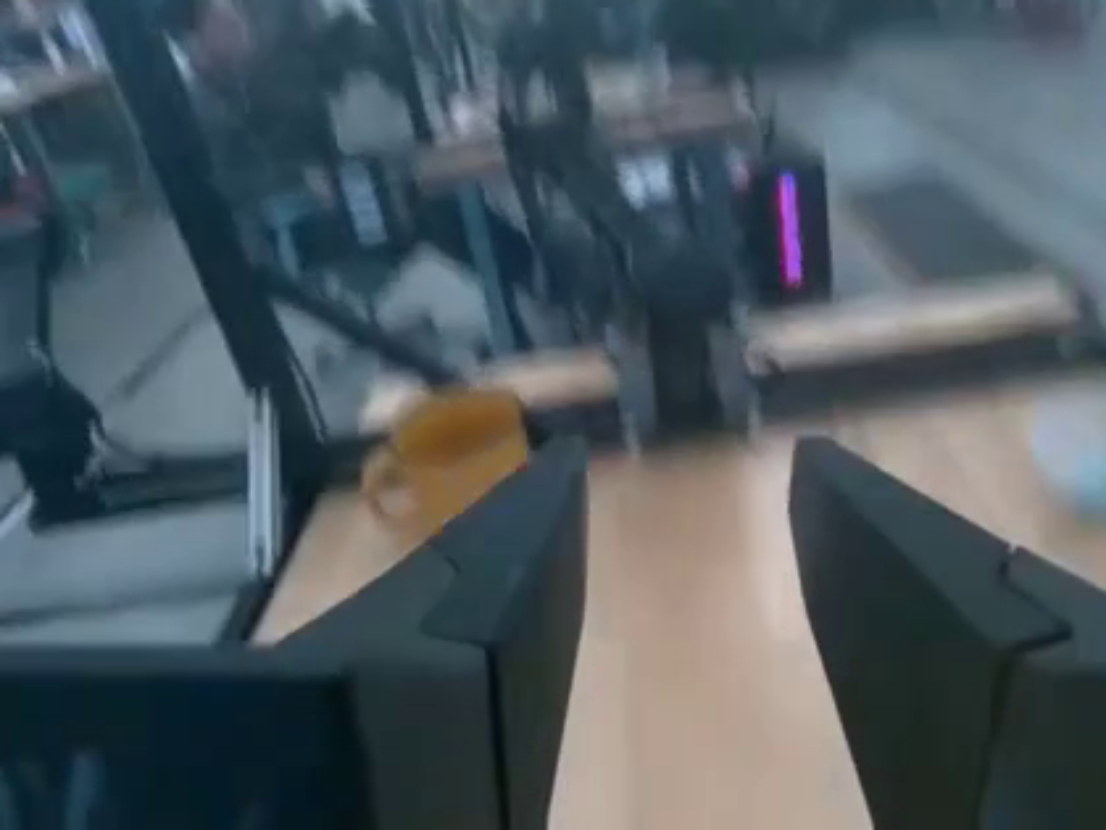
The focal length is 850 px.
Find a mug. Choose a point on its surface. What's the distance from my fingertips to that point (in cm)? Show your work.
Where the fingertips would meet: at (695, 494), depth ≈ 10.9 cm
Mug: at (467, 465), depth ≈ 63.8 cm
Ahead = object depth − fingertip depth = 63.8 − 10.9 = 52.9 cm
Right of the fingertips ≈ -12.1 cm
Down from the fingertips ≈ 6.8 cm
Straight-line distance = √(ahead² + right² + down²) = √(52.9² + (-12.1)² + 6.8²) = 54.7 cm
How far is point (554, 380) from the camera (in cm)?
88.5
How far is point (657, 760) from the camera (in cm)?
48.1
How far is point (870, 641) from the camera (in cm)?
8.4
